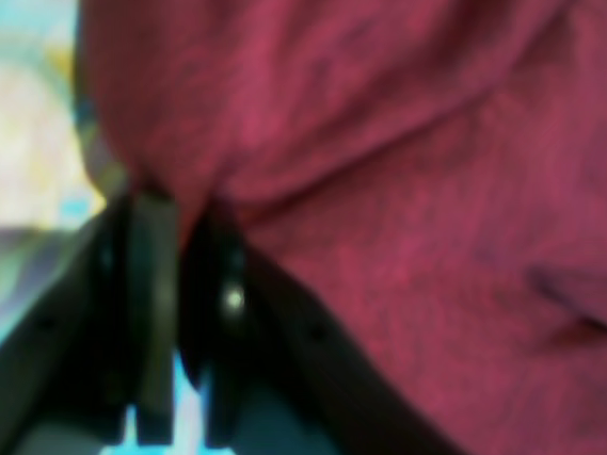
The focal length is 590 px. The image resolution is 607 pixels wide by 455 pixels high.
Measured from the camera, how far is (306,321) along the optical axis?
85 mm

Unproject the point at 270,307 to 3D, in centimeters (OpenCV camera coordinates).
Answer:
(-0.5, 1.2, 8.6)

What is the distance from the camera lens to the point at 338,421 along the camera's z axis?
0.068 meters

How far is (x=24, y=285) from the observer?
0.121 metres

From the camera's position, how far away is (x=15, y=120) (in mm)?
119

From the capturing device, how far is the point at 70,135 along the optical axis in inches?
4.89

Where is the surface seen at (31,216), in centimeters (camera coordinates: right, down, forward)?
(-6.0, -0.3, 12.1)

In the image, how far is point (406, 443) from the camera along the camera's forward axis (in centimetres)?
6.6

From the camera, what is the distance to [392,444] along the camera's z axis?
0.066 metres

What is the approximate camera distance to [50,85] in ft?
0.401

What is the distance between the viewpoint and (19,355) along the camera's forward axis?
71 millimetres
